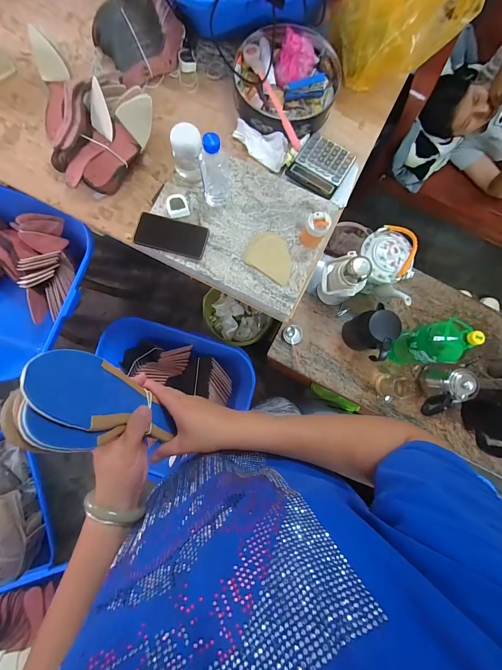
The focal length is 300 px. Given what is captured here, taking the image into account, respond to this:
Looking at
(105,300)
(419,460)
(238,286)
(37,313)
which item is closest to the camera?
(419,460)

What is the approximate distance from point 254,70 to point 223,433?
2.954ft

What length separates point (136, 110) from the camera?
649 mm

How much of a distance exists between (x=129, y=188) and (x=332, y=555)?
85.3 cm

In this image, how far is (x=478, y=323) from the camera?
1034 mm

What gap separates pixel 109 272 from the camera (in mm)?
1474

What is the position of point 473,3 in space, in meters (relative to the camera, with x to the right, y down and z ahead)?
(0.466, -0.696, 0.619)

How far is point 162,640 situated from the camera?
7.52 inches

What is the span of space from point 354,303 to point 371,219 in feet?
1.981

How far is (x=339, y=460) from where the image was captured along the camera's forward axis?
0.359 meters

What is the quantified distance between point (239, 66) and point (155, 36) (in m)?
0.227

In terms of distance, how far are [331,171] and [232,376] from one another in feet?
2.576

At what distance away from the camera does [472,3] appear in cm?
62.0

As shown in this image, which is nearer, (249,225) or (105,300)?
(249,225)

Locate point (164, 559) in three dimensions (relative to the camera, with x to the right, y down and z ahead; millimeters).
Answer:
(-70, 180, 238)

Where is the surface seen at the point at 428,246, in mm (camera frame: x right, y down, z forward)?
(910, -456, 1526)

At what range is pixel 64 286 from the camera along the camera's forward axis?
90.8 centimetres

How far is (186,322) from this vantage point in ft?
4.865

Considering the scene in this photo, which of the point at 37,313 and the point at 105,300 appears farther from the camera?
the point at 105,300

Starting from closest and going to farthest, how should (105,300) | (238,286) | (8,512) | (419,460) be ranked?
1. (419,460)
2. (238,286)
3. (8,512)
4. (105,300)

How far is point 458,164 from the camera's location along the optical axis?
1.222 metres

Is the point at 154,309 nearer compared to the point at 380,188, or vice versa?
the point at 380,188

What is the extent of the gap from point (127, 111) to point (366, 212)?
110.3 centimetres
